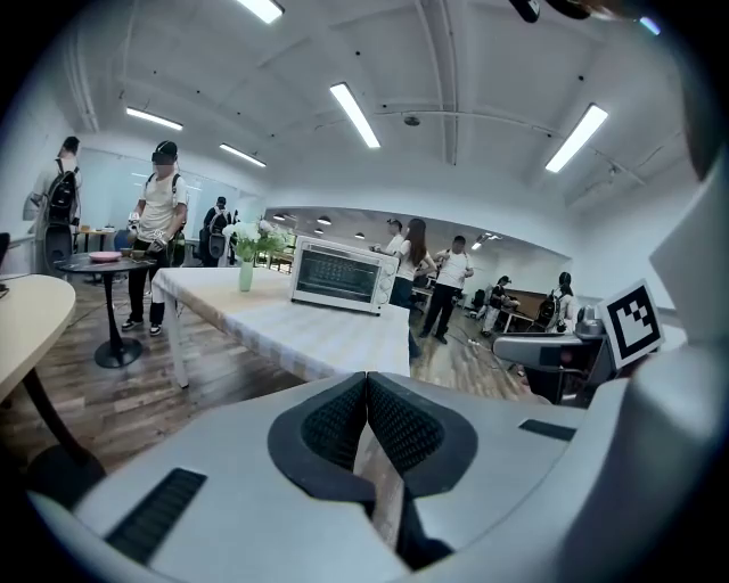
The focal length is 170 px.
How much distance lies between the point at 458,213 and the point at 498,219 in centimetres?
89.5

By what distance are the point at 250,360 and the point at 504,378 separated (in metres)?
3.218

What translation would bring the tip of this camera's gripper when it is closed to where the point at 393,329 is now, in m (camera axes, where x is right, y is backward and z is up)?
(0.104, -0.579, -0.107)

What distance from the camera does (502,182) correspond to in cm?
278.6

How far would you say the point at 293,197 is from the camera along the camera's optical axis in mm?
4682

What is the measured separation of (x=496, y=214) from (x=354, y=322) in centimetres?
409.4

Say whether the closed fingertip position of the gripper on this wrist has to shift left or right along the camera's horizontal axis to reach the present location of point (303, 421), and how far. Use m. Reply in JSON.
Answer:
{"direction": "left", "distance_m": 0.033}

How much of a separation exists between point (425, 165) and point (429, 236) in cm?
184.3

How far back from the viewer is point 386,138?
299.5 cm

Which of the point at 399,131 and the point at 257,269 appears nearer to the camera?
the point at 257,269

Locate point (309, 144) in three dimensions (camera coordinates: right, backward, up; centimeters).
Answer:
(-150.5, -363.2, 389.7)

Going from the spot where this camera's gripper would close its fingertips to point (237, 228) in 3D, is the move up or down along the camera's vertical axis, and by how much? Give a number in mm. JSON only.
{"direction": "up", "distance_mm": 308}

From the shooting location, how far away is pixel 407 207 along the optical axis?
3679 millimetres

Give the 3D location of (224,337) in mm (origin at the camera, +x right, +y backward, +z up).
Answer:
(-1496, -1497, -500)

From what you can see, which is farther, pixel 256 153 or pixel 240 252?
pixel 256 153

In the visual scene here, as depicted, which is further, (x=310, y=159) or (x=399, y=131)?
(x=310, y=159)

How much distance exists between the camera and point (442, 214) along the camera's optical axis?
3.437 metres

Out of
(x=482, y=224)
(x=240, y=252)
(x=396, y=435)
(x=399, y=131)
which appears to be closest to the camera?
(x=396, y=435)

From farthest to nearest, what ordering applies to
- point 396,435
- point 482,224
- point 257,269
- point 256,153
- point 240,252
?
1. point 256,153
2. point 482,224
3. point 257,269
4. point 240,252
5. point 396,435

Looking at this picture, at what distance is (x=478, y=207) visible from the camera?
312.7 cm

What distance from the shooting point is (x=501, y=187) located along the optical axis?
111.21 inches

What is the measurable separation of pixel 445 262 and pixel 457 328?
2.096m

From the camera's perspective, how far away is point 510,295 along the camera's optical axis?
164.46 inches

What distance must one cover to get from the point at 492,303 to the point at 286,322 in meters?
5.089

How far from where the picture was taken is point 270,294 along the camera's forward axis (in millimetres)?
750

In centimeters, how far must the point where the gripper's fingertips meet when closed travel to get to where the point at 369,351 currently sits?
38.0

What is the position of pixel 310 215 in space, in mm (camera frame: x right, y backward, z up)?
(-1824, -5249, 2461)
